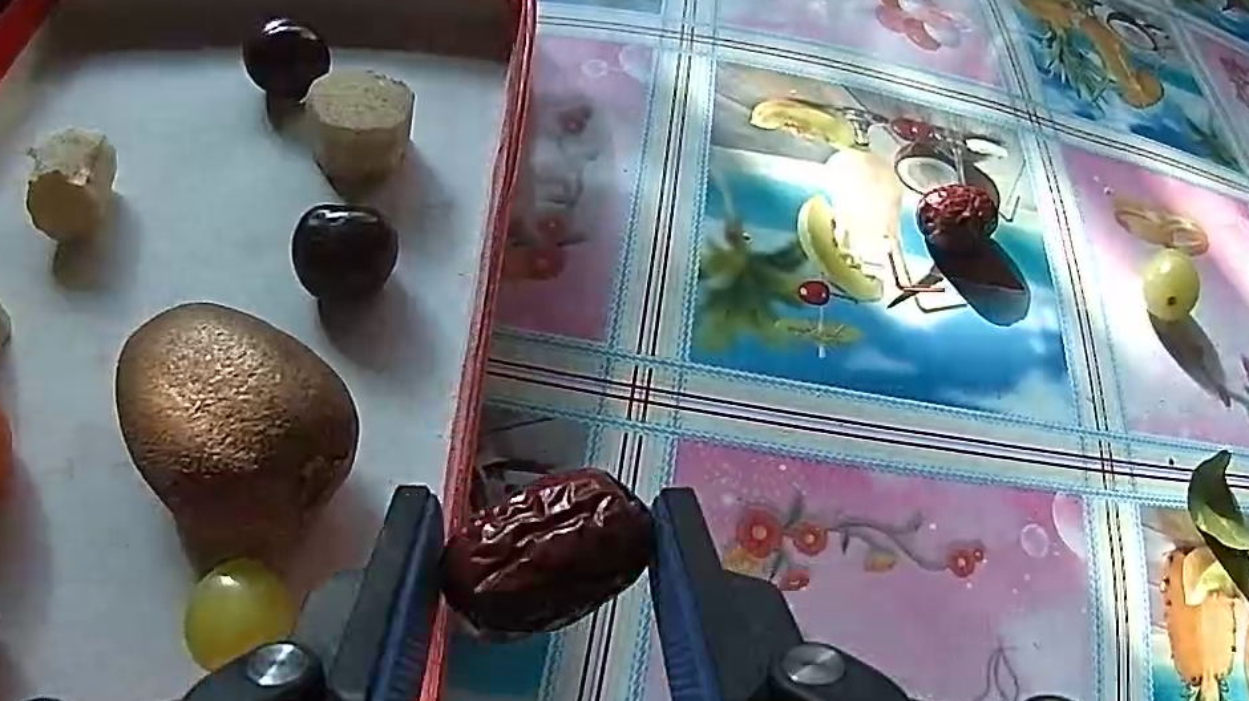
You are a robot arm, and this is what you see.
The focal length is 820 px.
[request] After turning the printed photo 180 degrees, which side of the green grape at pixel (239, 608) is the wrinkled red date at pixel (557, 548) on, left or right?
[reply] left
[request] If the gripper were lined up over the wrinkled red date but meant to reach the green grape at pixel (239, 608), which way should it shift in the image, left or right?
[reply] left
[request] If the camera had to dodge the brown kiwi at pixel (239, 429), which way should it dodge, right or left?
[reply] right
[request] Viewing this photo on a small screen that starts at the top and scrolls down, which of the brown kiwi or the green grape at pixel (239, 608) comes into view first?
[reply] the brown kiwi
